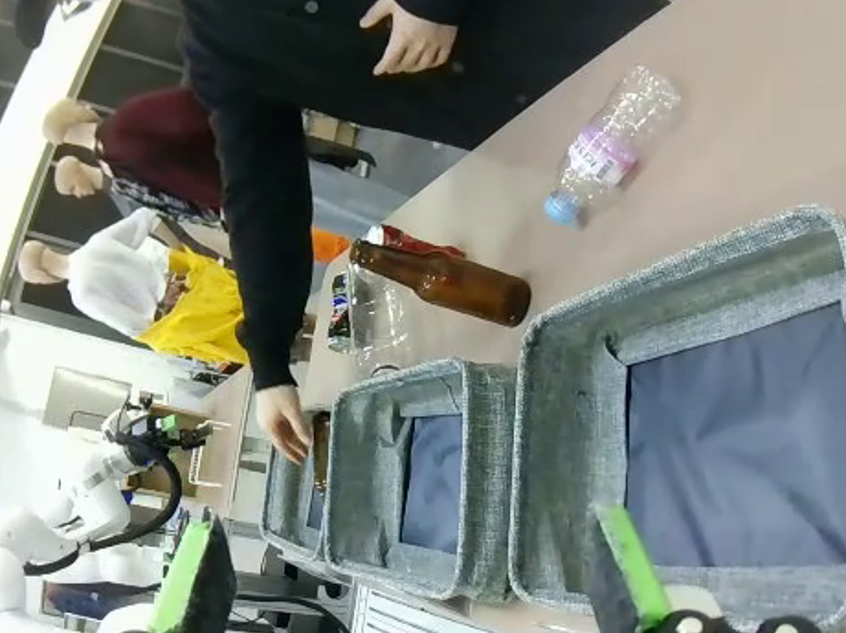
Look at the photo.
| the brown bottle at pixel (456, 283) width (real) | 5.0 cm. |
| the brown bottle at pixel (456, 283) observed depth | 66.3 cm. |
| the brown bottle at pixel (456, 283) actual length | 19.4 cm. |
